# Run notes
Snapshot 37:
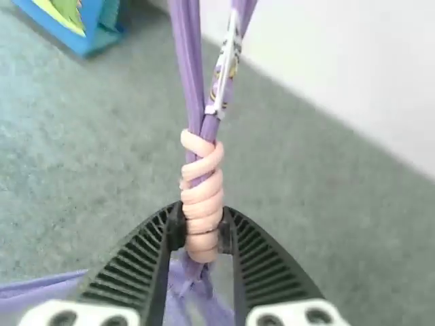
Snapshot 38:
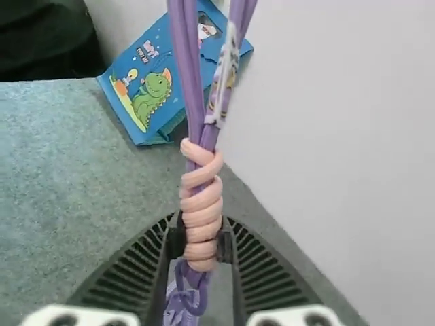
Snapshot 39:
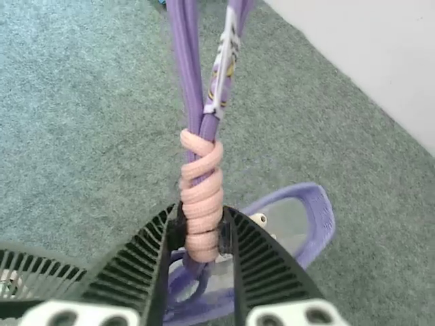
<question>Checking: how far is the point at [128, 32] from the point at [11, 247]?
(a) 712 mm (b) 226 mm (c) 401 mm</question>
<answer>c</answer>
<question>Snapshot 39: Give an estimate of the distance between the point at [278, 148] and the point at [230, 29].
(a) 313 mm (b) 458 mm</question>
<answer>a</answer>
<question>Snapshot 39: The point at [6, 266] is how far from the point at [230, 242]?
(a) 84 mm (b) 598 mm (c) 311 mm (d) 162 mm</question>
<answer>a</answer>
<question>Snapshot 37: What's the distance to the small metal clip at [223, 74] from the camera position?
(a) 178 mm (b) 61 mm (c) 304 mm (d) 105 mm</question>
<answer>d</answer>
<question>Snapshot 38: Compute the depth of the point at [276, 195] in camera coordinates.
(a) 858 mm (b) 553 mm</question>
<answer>b</answer>
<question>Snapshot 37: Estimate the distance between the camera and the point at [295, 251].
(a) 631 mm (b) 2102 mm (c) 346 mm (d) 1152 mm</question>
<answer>c</answer>
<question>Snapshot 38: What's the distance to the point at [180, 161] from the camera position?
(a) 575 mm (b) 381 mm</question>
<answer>a</answer>
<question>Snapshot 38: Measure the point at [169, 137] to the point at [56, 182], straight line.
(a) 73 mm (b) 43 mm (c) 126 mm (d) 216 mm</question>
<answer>d</answer>
